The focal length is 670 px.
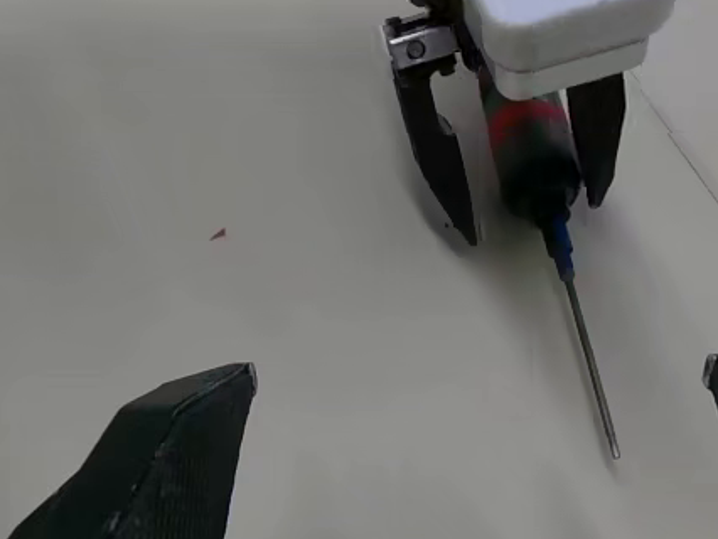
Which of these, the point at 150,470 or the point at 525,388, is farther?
the point at 525,388

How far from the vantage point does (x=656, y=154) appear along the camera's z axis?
31.3 cm

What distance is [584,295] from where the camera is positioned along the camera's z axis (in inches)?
10.18

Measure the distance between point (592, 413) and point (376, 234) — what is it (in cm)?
10.6

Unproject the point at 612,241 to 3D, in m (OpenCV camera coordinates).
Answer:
(0.108, -0.012, 0.277)

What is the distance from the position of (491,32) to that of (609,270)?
14.5 centimetres

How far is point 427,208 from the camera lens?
0.892 ft

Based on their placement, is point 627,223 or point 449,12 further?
point 627,223

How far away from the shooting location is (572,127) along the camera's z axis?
253 millimetres

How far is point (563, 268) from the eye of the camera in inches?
9.99

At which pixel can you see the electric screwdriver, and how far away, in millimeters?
[531, 155], 253 millimeters

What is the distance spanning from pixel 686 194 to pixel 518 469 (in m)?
0.170

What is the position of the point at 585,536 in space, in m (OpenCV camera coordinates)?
(0.073, 0.087, 0.203)

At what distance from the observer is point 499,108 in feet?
0.879

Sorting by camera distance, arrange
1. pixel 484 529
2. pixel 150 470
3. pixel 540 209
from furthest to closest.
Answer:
pixel 540 209 → pixel 484 529 → pixel 150 470

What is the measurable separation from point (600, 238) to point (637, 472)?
0.335ft

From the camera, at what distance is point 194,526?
7.7cm

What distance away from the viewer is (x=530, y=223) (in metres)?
0.271
